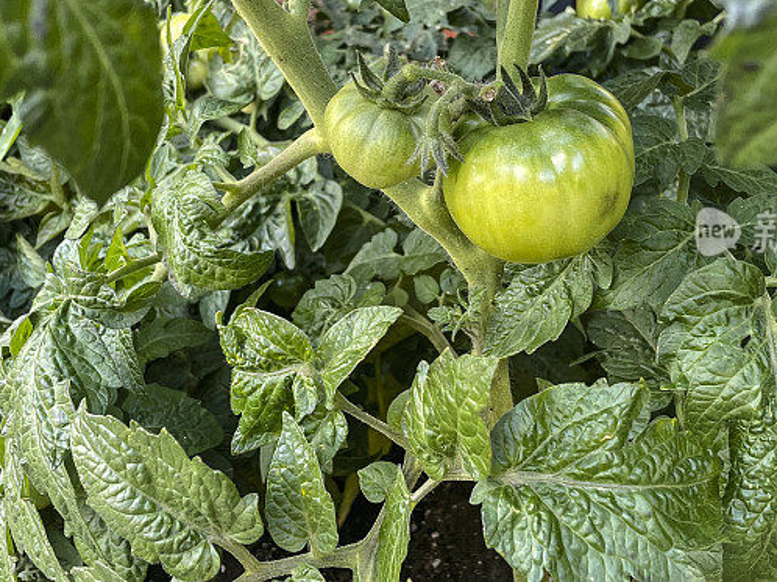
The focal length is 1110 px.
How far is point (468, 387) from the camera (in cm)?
40.3
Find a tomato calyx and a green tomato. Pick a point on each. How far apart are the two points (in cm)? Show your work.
Tomato calyx: pixel (389, 83), depth ≈ 40.3 cm
Green tomato: pixel (546, 177), depth ≈ 38.7 cm
Gap in the image plane ≈ 6.5 cm
Depth gap = 40.3 − 38.7 = 1.6 cm
Total distance = √(gap in the image plane² + depth gap²) = √(6.5² + 1.6²) = 6.7 cm
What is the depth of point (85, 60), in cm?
21.4
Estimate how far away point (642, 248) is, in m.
0.47
